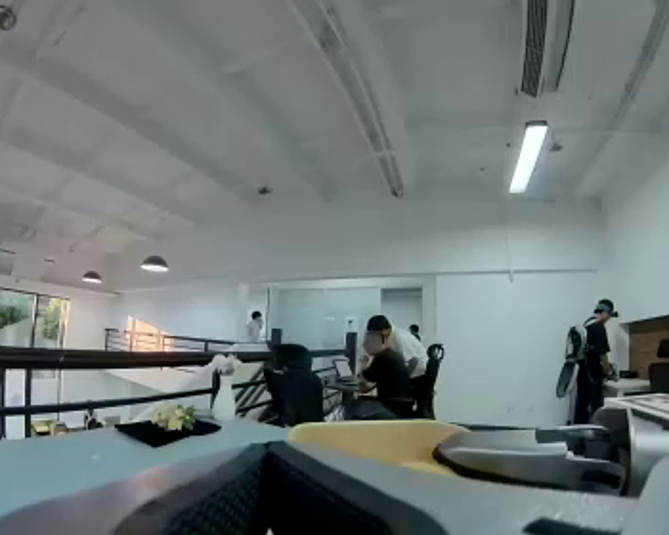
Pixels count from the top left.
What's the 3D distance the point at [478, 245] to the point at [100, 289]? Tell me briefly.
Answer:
distance from the point at [478, 245] to the point at [100, 289] is roughly 26.9 feet
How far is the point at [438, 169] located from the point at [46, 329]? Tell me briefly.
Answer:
The point at [438, 169] and the point at [46, 329] sit about 28.2 feet from each other.
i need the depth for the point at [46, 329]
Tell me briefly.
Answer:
The range from the camera to the point at [46, 329] is 14.5 feet.
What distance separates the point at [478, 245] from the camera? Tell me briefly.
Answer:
Looking through the camera, the point at [478, 245] is about 15.4 feet away.
